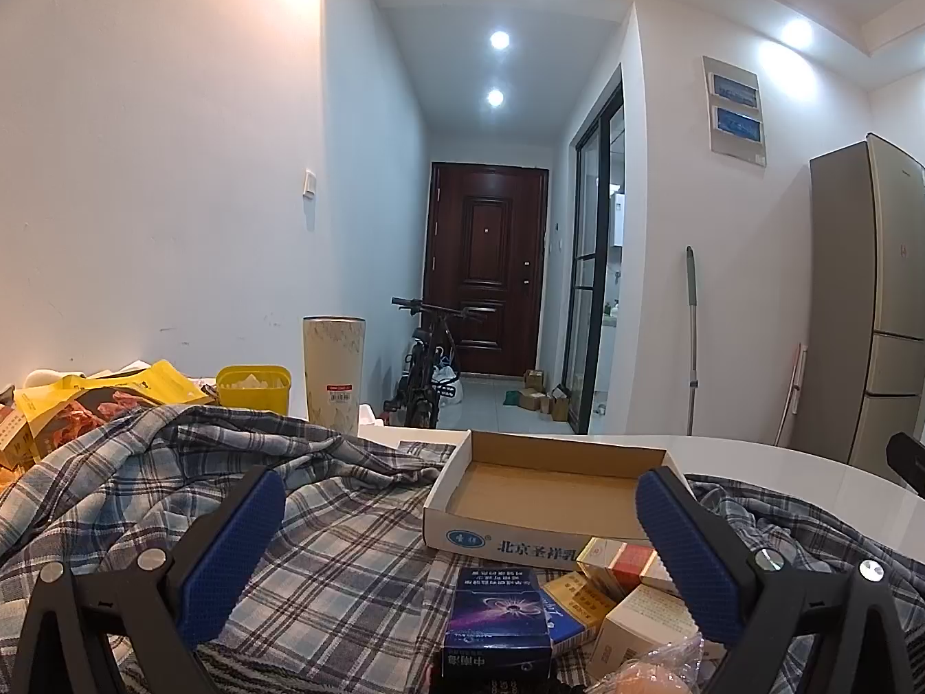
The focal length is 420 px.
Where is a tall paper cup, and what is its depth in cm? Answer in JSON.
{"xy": [333, 339], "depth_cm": 49.9}
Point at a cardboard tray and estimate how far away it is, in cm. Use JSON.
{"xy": [509, 498], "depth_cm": 41.3}
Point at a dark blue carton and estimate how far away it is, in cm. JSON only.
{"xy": [497, 634], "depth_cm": 16.7}
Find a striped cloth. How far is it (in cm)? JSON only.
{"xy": [345, 603], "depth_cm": 24.5}
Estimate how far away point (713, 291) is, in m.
1.534
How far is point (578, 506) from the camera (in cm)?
39.6
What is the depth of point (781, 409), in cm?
157.7
